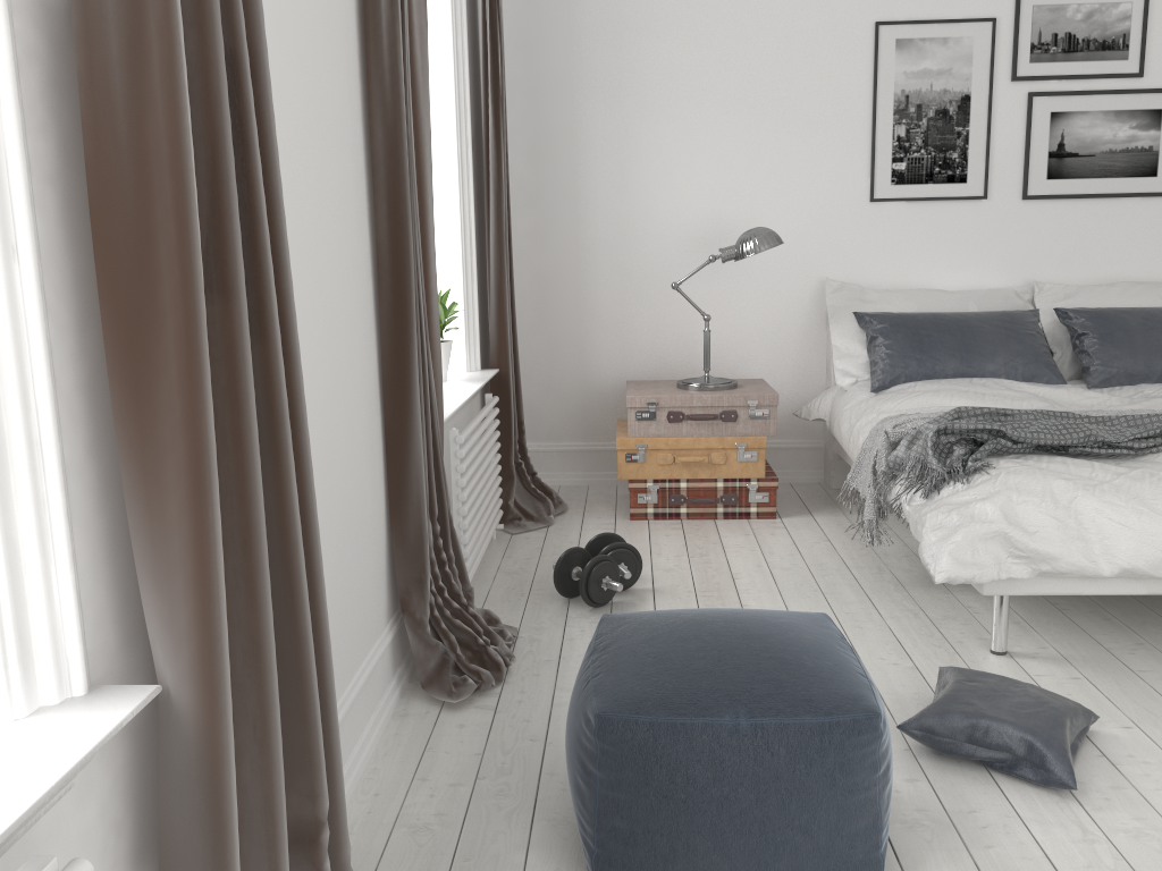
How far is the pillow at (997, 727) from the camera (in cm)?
236.6
